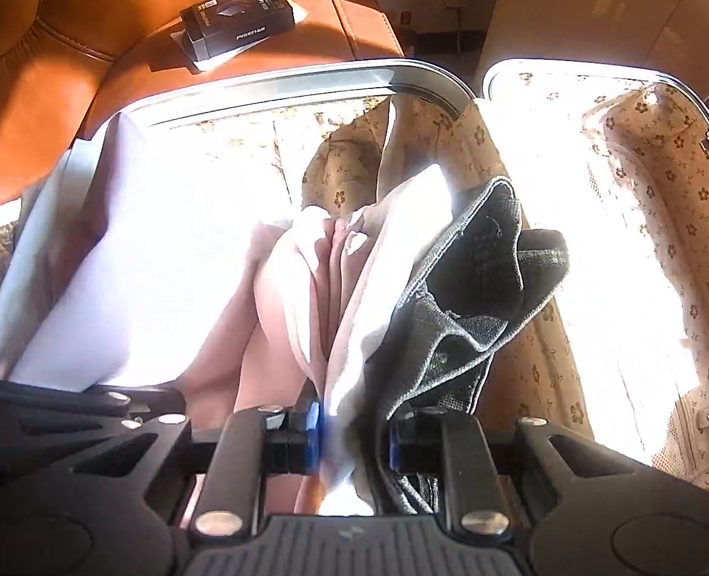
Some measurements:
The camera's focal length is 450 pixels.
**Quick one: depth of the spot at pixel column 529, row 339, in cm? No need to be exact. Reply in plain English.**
Looking through the camera, the spot at pixel column 529, row 339 is about 34 cm away.

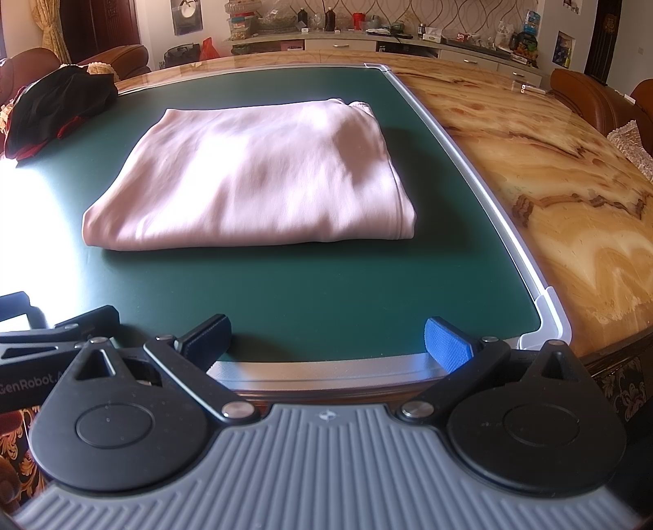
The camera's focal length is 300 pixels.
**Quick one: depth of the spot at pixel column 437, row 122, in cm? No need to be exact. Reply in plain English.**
Looking through the camera, the spot at pixel column 437, row 122 is about 36 cm away.

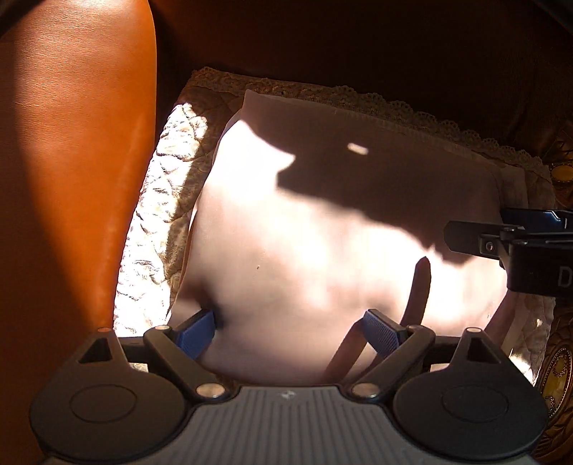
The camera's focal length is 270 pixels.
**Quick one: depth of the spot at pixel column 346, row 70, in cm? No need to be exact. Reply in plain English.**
Looking through the camera, the spot at pixel column 346, row 70 is about 22 cm away.

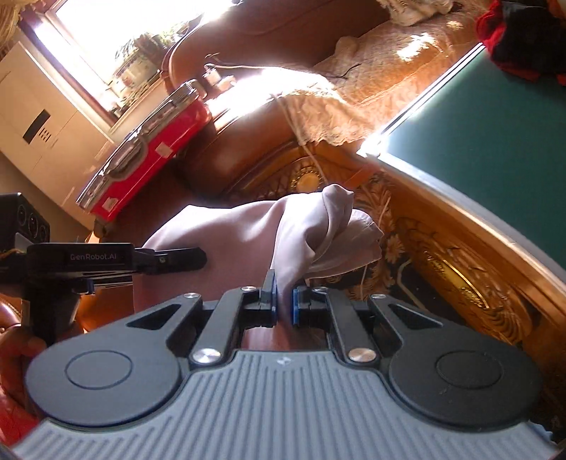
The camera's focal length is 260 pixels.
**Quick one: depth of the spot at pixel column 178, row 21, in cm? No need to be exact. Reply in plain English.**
Looking through the camera, the spot at pixel column 178, row 21 is about 141 cm away.

